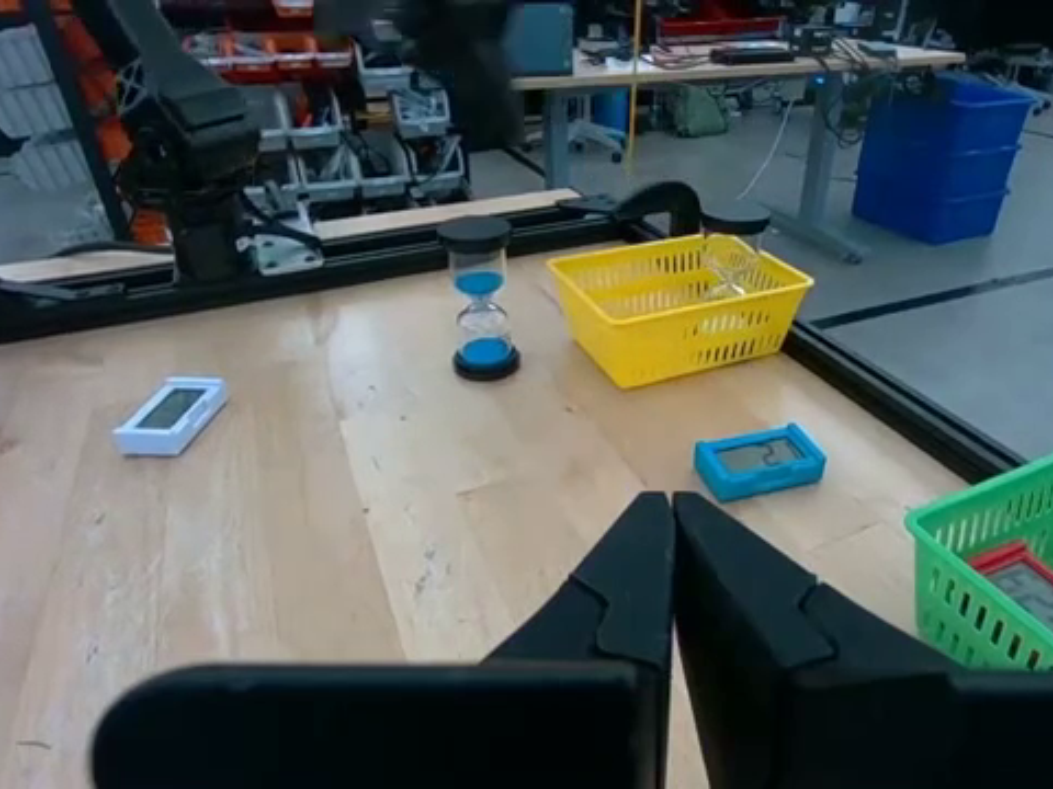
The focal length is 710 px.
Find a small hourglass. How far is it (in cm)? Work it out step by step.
Position in the image: (474, 237)
Edge pixels: (473, 217), (484, 381)
Apparent size = √((484 - 473)² + (381 - 217)²) = 164 px
Real size ≈ 10.6 cm
Distance from the camera = focal length × real size / apparent size = 710 × 10.6 / 164 = 45.9 cm
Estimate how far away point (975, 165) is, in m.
2.673
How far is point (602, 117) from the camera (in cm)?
356.4
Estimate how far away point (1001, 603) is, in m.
0.242
